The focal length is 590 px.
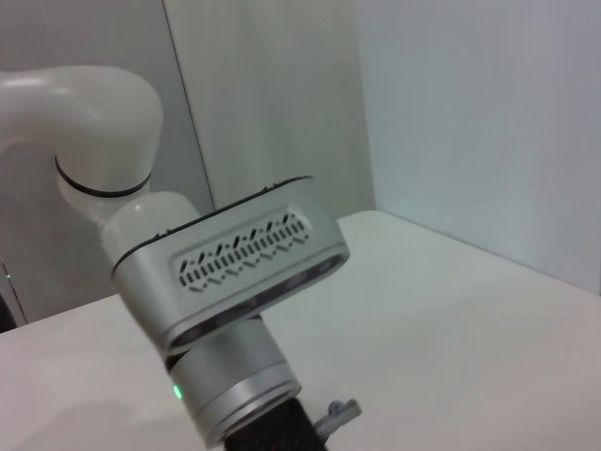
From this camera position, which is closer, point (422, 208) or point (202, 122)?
point (422, 208)

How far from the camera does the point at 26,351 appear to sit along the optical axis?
2.136 ft

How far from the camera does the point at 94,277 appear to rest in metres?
1.53

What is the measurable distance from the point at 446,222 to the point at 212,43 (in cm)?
104.4

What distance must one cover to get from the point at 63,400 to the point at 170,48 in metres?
1.24

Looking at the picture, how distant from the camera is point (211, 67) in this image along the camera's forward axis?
1.64 meters

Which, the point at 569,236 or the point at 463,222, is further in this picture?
the point at 463,222

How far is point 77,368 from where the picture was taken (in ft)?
1.98

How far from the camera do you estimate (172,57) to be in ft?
5.31

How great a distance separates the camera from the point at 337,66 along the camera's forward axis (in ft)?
3.92

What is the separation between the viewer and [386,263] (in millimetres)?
731

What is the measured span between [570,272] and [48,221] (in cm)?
121.4

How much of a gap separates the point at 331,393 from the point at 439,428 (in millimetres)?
100

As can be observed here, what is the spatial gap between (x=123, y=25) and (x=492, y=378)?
1.34 metres

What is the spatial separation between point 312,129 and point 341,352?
857 mm

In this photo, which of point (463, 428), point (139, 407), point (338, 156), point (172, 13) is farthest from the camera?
point (172, 13)

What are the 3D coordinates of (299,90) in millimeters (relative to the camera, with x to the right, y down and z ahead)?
(-3, -306, 1338)

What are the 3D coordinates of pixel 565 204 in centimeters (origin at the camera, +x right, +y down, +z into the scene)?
(26.3, -2.1, 58.4)

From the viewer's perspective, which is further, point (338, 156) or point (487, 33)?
point (338, 156)

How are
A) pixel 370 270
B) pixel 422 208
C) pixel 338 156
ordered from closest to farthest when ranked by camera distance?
1. pixel 370 270
2. pixel 422 208
3. pixel 338 156

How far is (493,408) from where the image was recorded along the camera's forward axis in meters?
0.46

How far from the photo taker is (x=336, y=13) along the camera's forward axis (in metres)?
1.15

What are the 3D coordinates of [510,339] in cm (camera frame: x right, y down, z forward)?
(19.3, 10.6, 54.1)
